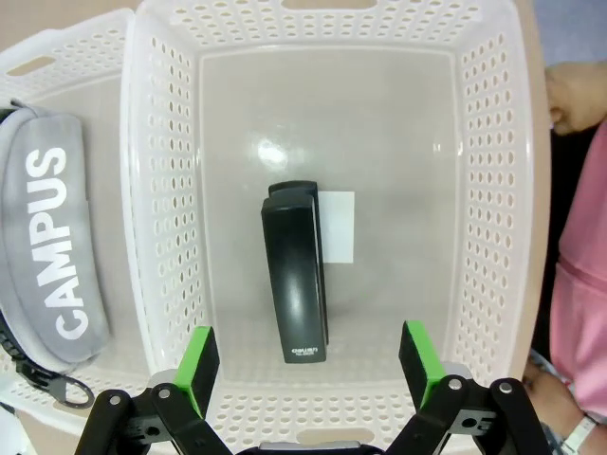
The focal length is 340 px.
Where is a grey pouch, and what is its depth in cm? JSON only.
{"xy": [51, 256], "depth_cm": 21.0}
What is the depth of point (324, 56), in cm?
21.6
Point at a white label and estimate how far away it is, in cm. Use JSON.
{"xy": [339, 228], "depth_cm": 23.8}
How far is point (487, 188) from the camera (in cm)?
19.2
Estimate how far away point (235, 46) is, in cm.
21.3
